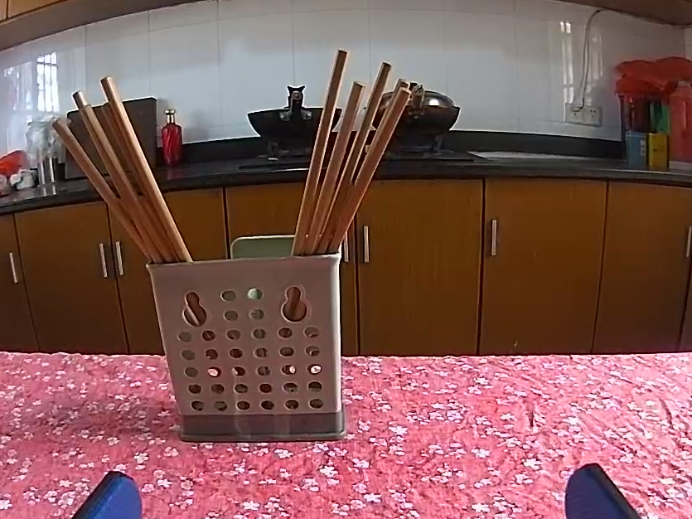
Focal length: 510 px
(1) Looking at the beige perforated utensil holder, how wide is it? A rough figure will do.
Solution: 13 centimeters.
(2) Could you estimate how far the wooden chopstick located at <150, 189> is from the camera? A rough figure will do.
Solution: 30 centimeters.
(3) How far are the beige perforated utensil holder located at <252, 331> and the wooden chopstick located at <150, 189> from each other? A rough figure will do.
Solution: 12 centimeters.
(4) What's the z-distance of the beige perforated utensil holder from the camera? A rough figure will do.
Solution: 35 centimeters.
